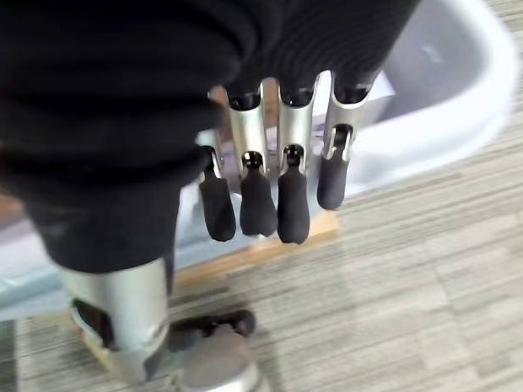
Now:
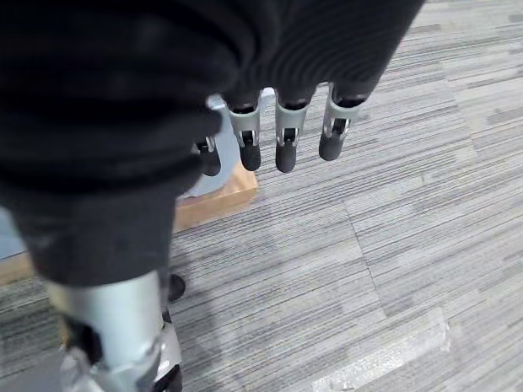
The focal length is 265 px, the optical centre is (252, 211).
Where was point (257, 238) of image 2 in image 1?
[329, 278]
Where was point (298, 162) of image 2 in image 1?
[372, 198]
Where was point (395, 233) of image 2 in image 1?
[487, 280]
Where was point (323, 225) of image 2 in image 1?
[402, 266]
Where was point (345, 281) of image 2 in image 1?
[428, 332]
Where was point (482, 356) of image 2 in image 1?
out of view
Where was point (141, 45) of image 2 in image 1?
on the gripper
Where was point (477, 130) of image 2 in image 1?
out of view
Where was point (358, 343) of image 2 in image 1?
out of view
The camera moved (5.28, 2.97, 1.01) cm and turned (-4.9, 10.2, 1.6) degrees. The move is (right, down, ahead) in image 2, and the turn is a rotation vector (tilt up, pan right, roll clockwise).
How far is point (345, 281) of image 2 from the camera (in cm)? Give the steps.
Match in image 1: (428, 332)
Lens distortion: small
With the camera's turn undone = (428, 332) rotated by (4.9, -10.2, -1.6) degrees = (365, 292)
Disparity in x = 365 - 345 = 20 px
Pixels from centre = 365 - 252 = 113 px
Depth = (focal length × move right - pixels from centre × move ahead) / disparity = (265 × 5.28 - 113 × 1.01) / 20 = (1399.2 - 114.13) / 20 = 1285.07 / 20 = 64.3 cm
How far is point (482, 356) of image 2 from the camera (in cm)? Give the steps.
Match in image 1: out of view, so can't triangulate
Depth by eye ≈ 67.4 cm
